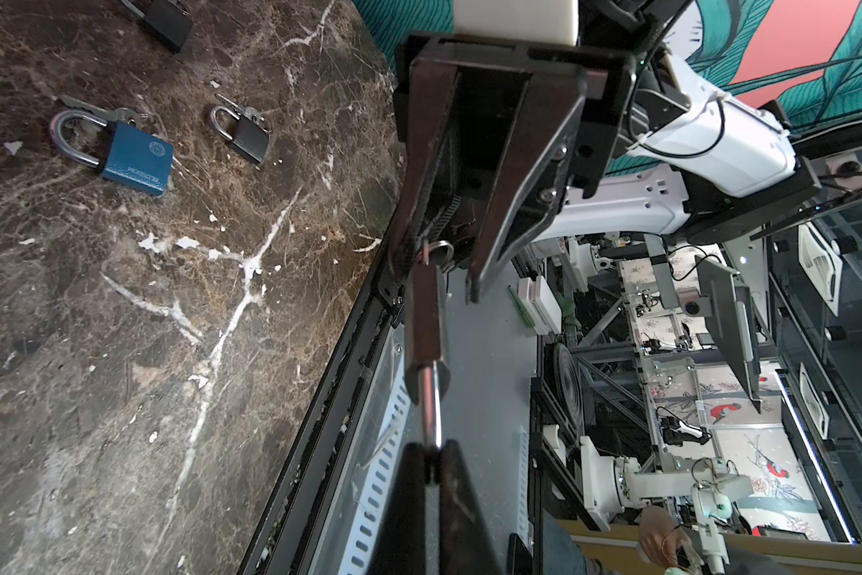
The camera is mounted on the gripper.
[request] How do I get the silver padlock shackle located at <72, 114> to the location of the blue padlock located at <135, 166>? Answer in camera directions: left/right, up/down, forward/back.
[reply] right 23 mm, down 25 mm, forward 20 mm
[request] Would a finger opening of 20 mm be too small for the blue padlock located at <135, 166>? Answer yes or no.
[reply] yes
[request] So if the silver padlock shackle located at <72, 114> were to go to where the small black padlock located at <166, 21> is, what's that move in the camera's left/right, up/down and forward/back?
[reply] right 12 mm, up 88 mm, forward 65 mm
